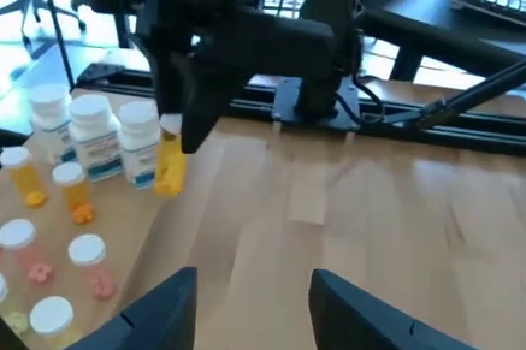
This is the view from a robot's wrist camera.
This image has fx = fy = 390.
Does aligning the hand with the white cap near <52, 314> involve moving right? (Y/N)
N
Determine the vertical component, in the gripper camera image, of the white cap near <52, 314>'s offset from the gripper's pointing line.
3.7 inches down
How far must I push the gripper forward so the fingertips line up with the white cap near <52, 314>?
~5.1 inches
